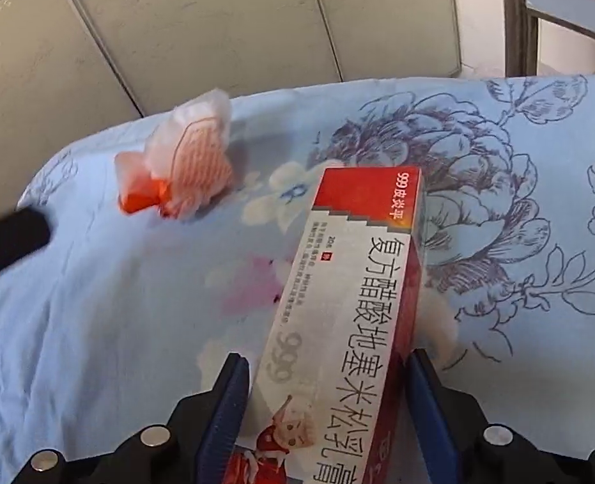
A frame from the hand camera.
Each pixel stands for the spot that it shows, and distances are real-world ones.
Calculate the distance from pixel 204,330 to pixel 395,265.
Straight-line distance, pixel 204,330 to pixel 395,265: 84 millimeters.
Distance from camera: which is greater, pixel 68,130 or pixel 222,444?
Between pixel 68,130 and pixel 222,444, the one lying at greater depth is pixel 68,130.
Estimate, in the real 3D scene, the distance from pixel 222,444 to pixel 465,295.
The distance from pixel 222,444 to pixel 465,295 is 96 millimeters.
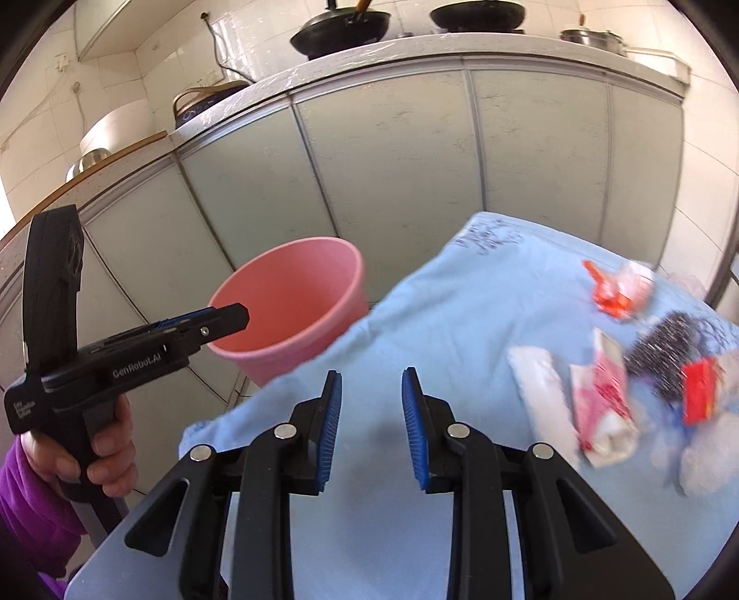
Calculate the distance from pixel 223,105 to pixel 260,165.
Straight-line distance, pixel 223,105 to pixel 260,165: 195 millimeters.
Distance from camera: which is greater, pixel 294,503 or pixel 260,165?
Between pixel 294,503 and pixel 260,165, the one lying at greater depth is pixel 260,165.
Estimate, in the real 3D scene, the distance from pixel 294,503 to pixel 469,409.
The distance from pixel 294,503 to pixel 469,409 is 140 millimeters.
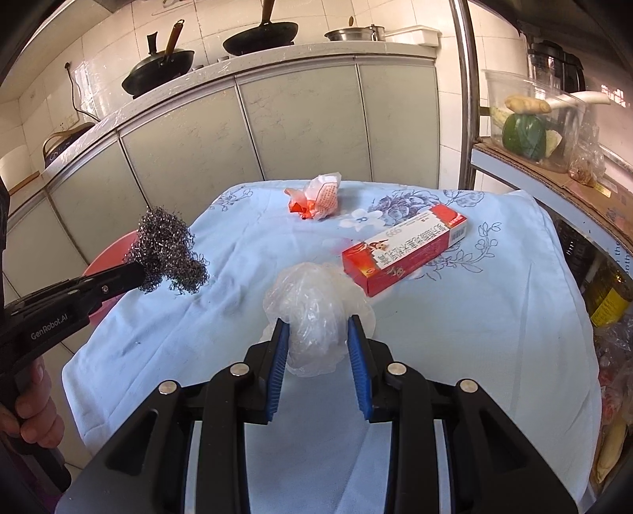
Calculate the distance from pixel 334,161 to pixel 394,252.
Straight-line distance, pixel 334,161 to pixel 394,252: 686 millimeters.
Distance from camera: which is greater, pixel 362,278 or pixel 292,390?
Between pixel 362,278 and pixel 292,390, the one lying at greater depth is pixel 362,278.
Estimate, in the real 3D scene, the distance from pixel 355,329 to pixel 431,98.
The distance from pixel 355,329 to pixel 431,98 is 1043 millimeters.
